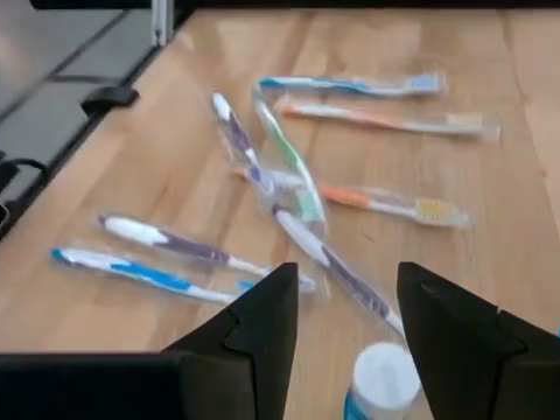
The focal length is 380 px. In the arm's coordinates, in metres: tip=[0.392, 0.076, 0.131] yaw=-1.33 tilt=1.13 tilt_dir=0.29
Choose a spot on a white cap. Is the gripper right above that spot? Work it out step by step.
White cap: pixel (385, 375)
Going straight down, the gripper lands at: (353, 410)
Error right in the picture ~ 0.011 m
Error up in the picture ~ -0.013 m (as if seen from straight overhead; perspective puts the point's pixel above the landing spot)
Picture right, in the arm's axes = (cos(yaw), sin(yaw)) = (cos(-1.33), sin(-1.33)) = (0.238, -0.971)
Picture up, in the arm's axes = (-sin(yaw), cos(yaw)) = (0.971, 0.238)
Move = error right * picture right + error up * picture up = 0.011 * (0.238, -0.971) + (-0.013) * (0.971, 0.238) = (-0.010, -0.014) m
Target = tip + move = (0.392, 0.076) + (-0.010, -0.014) = (0.382, 0.062) m
Distance to move = sqrt((-0.010)**2 + (-0.014)**2) = 0.017 m
Lined up (within 0.02 m)? 0.017 < 0.02, so yes
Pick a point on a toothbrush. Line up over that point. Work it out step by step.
Toothbrush: pixel (124, 226)
Going straight down, the gripper lands at: (353, 410)
Error right in the picture ~ -0.163 m
Error up in the picture ~ 0.126 m
Picture right, in the arm's axes = (cos(yaw), sin(yaw)) = (cos(-1.33), sin(-1.33)) = (0.238, -0.971)
Picture up, in the arm's axes = (-sin(yaw), cos(yaw)) = (0.971, 0.238)
Move = error right * picture right + error up * picture up = -0.163 * (0.238, -0.971) + 0.126 * (0.971, 0.238) = (0.084, 0.188) m
Target = tip + move = (0.392, 0.076) + (0.084, 0.188) = (0.476, 0.264) m
Distance to move = sqrt(0.084**2 + 0.188**2) = 0.206 m
Lined up before moving (within 0.02 m)? 0.206 >= 0.02, so no
